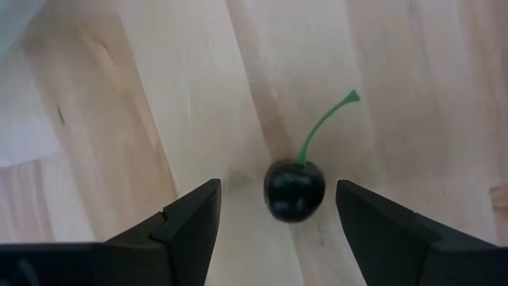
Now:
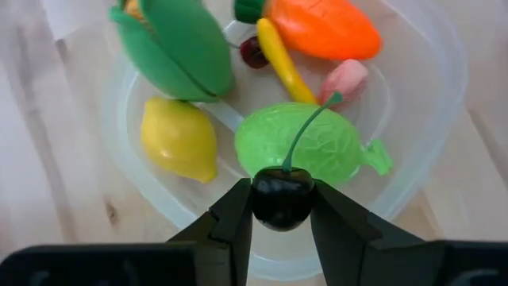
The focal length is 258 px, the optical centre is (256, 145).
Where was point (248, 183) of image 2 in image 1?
on the gripper
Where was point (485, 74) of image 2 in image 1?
out of view
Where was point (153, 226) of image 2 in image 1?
out of view
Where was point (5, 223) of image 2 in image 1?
out of view
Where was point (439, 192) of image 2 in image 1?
[191, 86]
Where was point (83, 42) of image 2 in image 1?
out of view
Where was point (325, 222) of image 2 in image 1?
on the gripper
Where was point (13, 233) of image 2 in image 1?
out of view
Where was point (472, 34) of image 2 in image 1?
out of view
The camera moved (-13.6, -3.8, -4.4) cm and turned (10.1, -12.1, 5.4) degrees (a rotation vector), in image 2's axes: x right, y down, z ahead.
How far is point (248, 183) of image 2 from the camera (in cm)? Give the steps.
Same point in image 1: it moves with the camera, so can't triangulate
Depth ≈ 10.1 cm
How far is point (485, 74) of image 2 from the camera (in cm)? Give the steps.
Same point in image 1: out of view, so can't triangulate
Depth ≈ 18.4 cm
